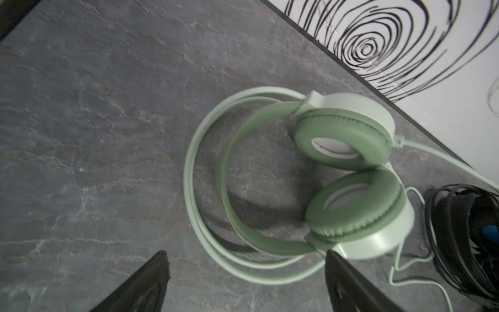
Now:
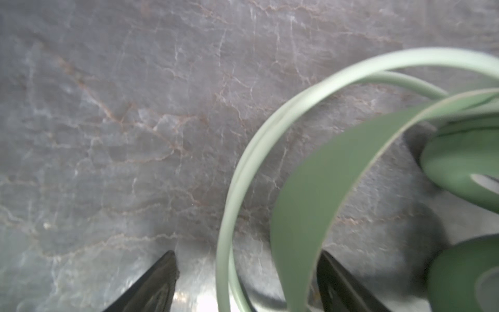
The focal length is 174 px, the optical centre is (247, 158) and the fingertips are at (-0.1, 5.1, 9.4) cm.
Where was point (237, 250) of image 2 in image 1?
[196, 189]
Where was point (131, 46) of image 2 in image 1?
[137, 79]
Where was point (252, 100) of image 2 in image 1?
[203, 109]
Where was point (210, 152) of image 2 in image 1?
[180, 134]
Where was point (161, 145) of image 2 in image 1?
[152, 129]
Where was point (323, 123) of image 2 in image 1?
[242, 122]
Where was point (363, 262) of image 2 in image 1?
[271, 200]
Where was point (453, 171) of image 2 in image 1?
[302, 141]
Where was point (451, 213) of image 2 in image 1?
[319, 174]
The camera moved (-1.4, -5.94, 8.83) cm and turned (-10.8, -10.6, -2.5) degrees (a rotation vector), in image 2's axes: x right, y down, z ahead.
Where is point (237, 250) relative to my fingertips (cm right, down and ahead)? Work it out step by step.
In image 1: (196, 189)
Lens distortion: small
Corrected for the turn = (196, 189) rotated by (10.8, 10.6, 2.5) degrees = (230, 154)
Disparity in y = 154 - 250 = -96 px
Pixels from centre = 154 - 158 = -4 px
Depth = (focal length * move down - pixels from centre * move ahead) / disparity = (174 * (-5.94) - (-4) * 8.83) / (-96) = (-1033.56 - (-35.32)) / (-96) = -998.24 / (-96) = 10.4 cm
Right of the camera ~ -0.6 cm
Down from the camera ~ 5.1 cm
From the fingertips = (right, down, depth) - fingertips = (-0.6, 5.1, 10.4) - (-0.1, 5.1, 9.4) = (-0.5, 0.0, 1.0) cm
Between the fingers? maybe
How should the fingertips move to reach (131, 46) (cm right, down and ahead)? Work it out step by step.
In image 1: (137, 79)
Lens distortion: small
Corrected for the turn = (137, 79) rotated by (10.8, 10.6, 2.5) degrees = (173, 41)
Disparity in x = 173 - 131 = 42 px
Pixels from centre = 173 - 247 = -74 px
Depth = (focal length * move right - pixels from centre * move ahead) / disparity = (174 * (-1.4) - (-74) * 8.83) / 42 = (-243.6 - (-653.42)) / 42 = 409.82 / 42 = 9.8 cm
Right of the camera ~ -6.5 cm
Down from the camera ~ -5.9 cm
From the fingertips = (right, down, depth) - fingertips = (-6.5, -5.9, 9.8) - (-0.1, 5.1, 9.4) = (-6.4, -11.0, 0.4) cm
Between the fingers? no
